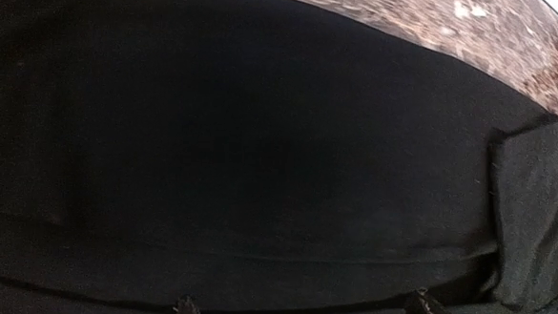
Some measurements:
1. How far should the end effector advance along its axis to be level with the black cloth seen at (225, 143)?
2.6 in.
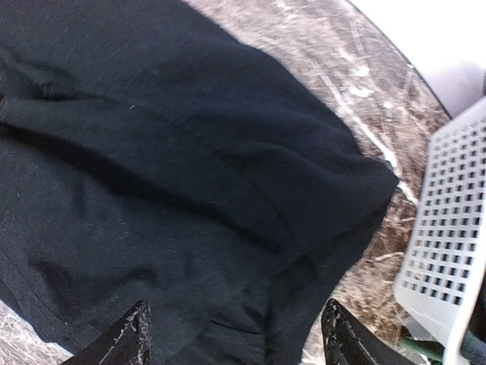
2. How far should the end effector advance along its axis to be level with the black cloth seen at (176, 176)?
3.5 in.
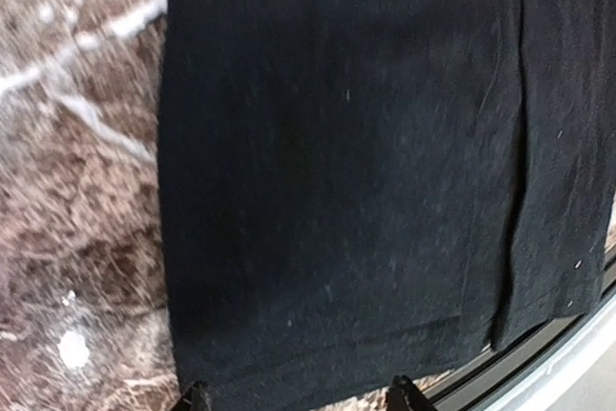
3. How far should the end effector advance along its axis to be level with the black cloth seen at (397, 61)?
3.3 in.
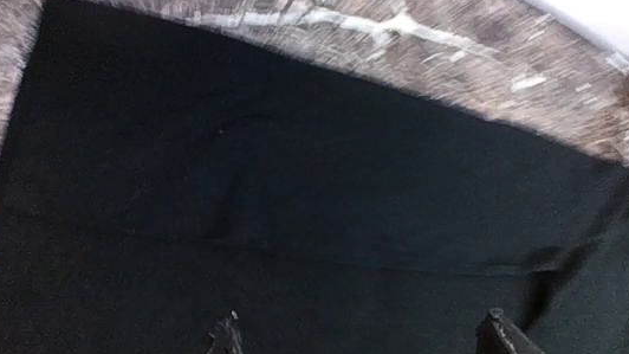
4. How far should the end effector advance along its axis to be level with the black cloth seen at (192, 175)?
4.9 in.
